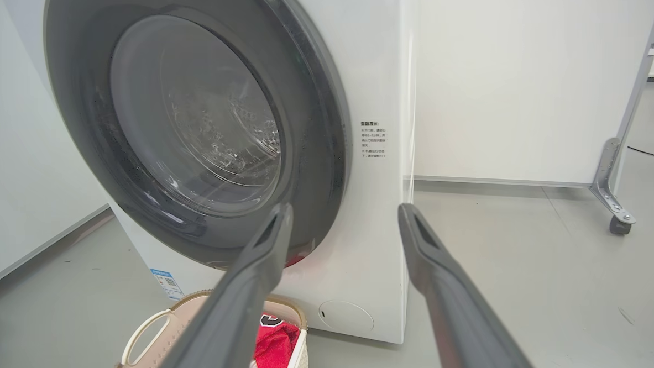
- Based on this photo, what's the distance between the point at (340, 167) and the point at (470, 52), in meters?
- 0.663 meters
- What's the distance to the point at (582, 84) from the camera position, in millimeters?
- 677 millimeters
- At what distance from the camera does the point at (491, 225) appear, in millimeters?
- 799 millimeters
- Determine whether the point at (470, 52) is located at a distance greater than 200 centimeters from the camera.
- no
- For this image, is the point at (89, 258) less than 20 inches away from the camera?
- no
